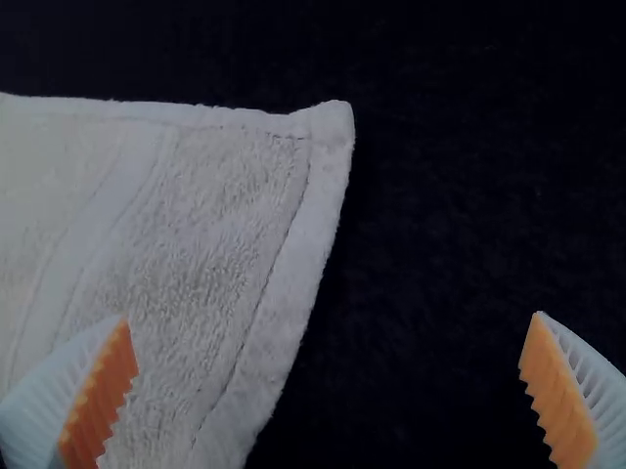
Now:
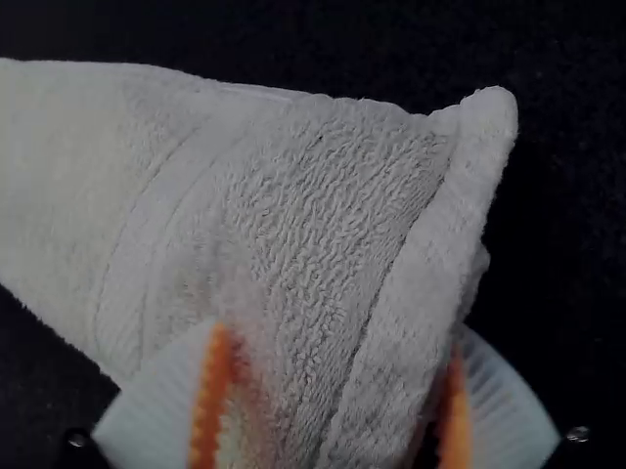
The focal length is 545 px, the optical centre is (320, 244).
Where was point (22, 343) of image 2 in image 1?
out of view
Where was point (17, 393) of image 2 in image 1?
out of view
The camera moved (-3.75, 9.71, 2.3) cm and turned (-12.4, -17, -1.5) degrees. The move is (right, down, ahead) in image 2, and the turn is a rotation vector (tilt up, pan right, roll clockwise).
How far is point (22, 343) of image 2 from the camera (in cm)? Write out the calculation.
Same point in image 1: out of view, so can't triangulate
Depth ≈ 20.3 cm
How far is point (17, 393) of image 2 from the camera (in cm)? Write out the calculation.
Same point in image 1: out of view, so can't triangulate
Depth ≈ 20.0 cm
